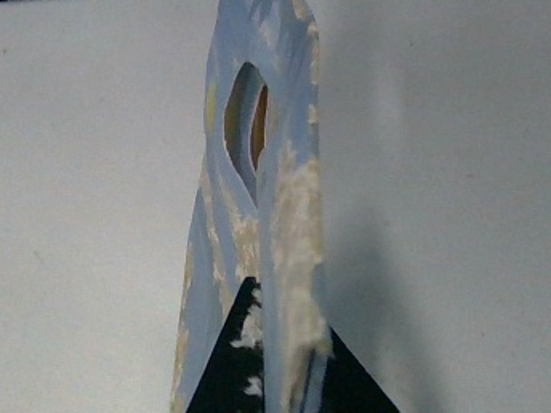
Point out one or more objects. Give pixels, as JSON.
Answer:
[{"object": "flower gift bag", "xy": [260, 221]}]

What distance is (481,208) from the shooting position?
242 mm

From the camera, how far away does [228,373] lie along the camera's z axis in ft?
0.253

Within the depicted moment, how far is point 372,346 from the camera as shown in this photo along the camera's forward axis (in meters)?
0.222

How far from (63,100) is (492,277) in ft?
0.650

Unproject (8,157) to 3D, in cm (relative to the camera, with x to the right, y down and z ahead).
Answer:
(-12.0, -2.2, 28.0)

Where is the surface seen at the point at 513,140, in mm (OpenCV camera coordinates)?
(89, -26, 253)

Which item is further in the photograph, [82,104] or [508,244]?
[82,104]

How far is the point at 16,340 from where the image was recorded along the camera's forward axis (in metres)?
0.236

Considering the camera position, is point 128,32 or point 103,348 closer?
point 103,348

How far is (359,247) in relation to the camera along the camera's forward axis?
240 millimetres

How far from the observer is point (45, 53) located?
0.309m

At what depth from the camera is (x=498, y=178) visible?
0.808 ft

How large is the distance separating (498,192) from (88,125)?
17.2cm

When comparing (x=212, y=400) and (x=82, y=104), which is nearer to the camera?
(x=212, y=400)

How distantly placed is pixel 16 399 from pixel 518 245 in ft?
0.602

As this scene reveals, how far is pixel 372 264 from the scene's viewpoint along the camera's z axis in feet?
0.775

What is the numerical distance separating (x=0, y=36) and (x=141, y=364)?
197 mm
